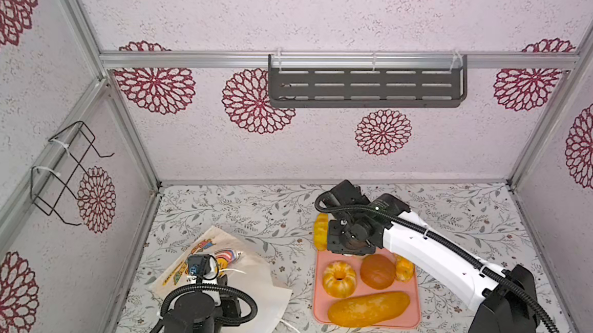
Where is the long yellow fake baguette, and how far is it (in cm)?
(359, 311), 89.6 cm
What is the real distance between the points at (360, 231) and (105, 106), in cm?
82.1
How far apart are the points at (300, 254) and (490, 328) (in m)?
0.63
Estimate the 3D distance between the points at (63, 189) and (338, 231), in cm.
56.9
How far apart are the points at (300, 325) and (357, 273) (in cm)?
20.3
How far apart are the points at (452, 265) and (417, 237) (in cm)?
6.6
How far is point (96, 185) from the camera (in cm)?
97.2
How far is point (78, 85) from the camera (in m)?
0.89
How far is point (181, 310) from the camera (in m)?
0.54
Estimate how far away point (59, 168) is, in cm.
78.8
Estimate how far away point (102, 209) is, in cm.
99.6
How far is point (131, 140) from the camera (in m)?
1.12
